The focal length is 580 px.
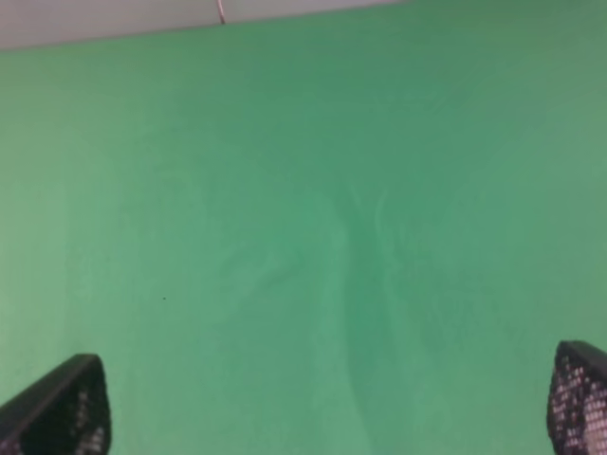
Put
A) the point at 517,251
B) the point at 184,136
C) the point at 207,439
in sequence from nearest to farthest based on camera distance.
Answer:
the point at 207,439 → the point at 517,251 → the point at 184,136

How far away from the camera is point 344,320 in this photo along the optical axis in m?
0.40

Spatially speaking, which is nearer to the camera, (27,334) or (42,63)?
(27,334)

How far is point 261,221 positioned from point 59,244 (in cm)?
16.0

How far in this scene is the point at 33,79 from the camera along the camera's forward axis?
1.991 ft

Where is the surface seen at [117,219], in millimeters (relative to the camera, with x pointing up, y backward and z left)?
(7, -475, 154)

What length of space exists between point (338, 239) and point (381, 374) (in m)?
0.12

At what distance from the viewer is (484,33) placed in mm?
610

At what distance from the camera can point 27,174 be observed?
20.27 inches

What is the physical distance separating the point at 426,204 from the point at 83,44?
0.43 meters

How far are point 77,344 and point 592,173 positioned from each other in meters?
0.42

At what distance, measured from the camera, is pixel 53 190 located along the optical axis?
1.643ft

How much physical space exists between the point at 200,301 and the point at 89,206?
0.14 m

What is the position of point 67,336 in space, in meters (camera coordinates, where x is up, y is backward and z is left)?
(-0.076, -0.407, 0.166)

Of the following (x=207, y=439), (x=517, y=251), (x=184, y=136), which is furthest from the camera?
(x=184, y=136)

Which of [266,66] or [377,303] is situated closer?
[377,303]

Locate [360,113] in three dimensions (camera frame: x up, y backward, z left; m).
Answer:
(0.108, -0.542, -0.052)

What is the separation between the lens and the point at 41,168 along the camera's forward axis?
0.52m

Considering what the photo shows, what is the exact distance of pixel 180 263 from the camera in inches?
17.40

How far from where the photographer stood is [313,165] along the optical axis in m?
0.50

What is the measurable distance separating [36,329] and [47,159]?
7.11 inches

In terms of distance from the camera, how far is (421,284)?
41.6 cm

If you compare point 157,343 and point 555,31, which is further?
point 555,31
